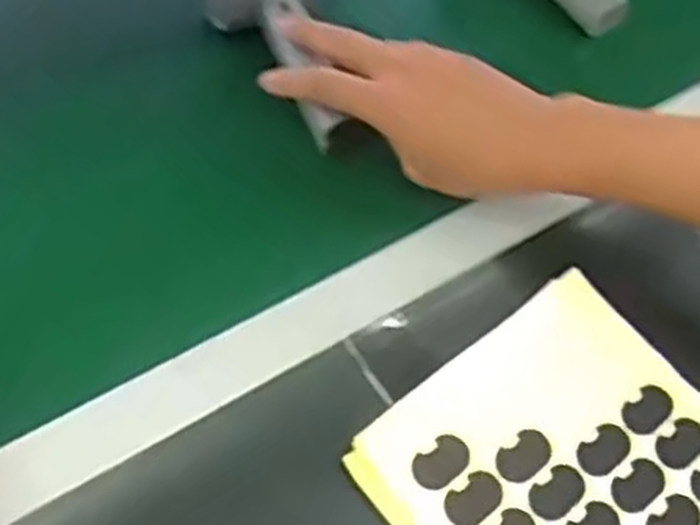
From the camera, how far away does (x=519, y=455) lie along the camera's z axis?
0.44 metres

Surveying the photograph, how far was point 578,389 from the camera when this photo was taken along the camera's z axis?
1.509 ft

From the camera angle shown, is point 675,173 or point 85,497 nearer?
point 85,497

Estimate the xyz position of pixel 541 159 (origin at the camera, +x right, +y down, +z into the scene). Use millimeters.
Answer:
(96, -52, 478)

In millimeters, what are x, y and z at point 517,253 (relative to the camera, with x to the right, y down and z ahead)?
(89, -5, 507)

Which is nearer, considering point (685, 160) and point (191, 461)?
point (191, 461)

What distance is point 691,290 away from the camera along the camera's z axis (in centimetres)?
50.2

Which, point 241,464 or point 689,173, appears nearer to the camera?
point 241,464

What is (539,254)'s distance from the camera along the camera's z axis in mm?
506

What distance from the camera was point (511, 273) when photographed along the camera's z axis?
0.50m

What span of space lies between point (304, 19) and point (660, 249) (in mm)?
227

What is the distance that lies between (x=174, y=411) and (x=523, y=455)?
16.1 centimetres

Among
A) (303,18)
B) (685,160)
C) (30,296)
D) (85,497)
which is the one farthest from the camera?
(30,296)

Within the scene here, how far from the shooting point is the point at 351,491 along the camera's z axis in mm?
426

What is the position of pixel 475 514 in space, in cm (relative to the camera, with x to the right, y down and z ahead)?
(5.5, 11.1, 42.5)

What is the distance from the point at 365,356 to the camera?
0.47 metres

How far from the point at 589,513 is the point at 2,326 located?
1.541 feet

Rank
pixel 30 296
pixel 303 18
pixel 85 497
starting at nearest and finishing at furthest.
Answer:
pixel 85 497
pixel 303 18
pixel 30 296

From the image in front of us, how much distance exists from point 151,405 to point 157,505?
51 millimetres

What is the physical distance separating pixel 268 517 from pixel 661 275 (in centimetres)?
23.9

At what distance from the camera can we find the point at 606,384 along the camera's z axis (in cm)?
46.3

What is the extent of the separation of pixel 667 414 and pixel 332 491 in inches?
6.54

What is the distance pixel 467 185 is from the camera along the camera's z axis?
0.49 meters
